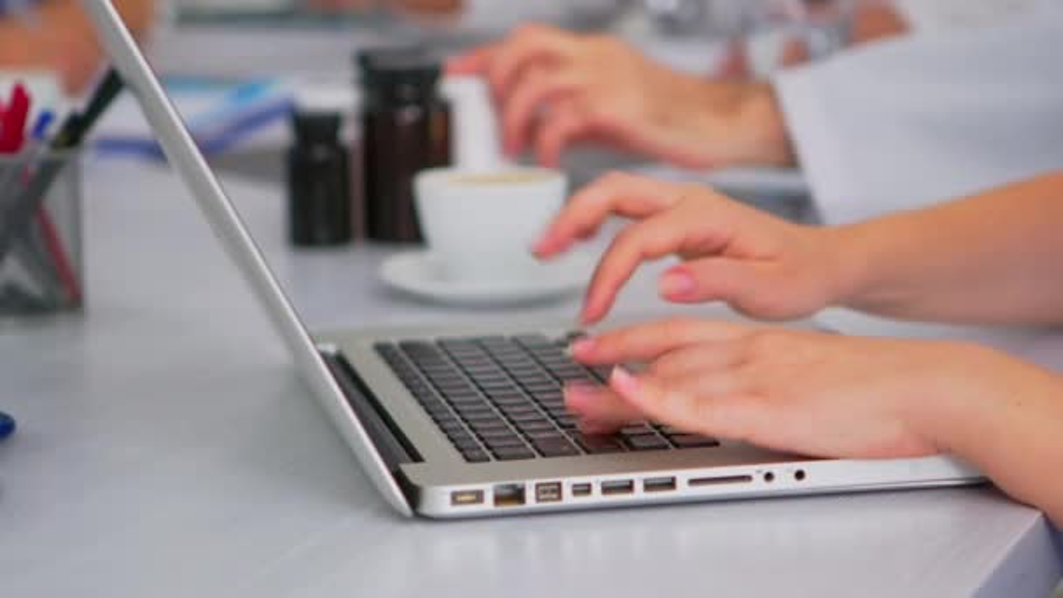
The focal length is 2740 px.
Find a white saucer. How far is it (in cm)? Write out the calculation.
Pixel: (488, 291)
Endpoints: (383, 280), (586, 282)
Size in pixels = sqrt((586 - 383)^2 + (282 - 280)^2) = 203 px
Real size: about 13.3 cm
Depth = focal length * real size / size in pixels = 2740 * 13.3 / 203 = 179.5 cm
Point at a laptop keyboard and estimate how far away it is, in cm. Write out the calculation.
Pixel: (513, 397)
Endpoints: (380, 355), (715, 443)
Size in pixels = sqrt((715 - 380)^2 + (443 - 355)^2) = 346 px
Real size: about 18.6 cm
Depth = focal length * real size / size in pixels = 2740 * 18.6 / 346 = 147.3 cm
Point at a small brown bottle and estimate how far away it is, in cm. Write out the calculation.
Pixel: (399, 139)
Endpoints: (392, 240), (406, 53)
Size in pixels = sqrt((406 - 392)^2 + (240 - 53)^2) = 188 px
Real size: about 13.4 cm
Depth = focal length * real size / size in pixels = 2740 * 13.4 / 188 = 195.3 cm
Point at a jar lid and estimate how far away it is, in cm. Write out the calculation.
Pixel: (399, 74)
Endpoints: (362, 72), (439, 76)
Size in pixels = sqrt((439 - 362)^2 + (76 - 72)^2) = 77 px
Real size: about 5.5 cm
Depth = focal length * real size / size in pixels = 2740 * 5.5 / 77 = 195.7 cm
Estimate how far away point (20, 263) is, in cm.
170.2
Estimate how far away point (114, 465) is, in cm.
142.9
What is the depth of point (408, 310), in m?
1.774
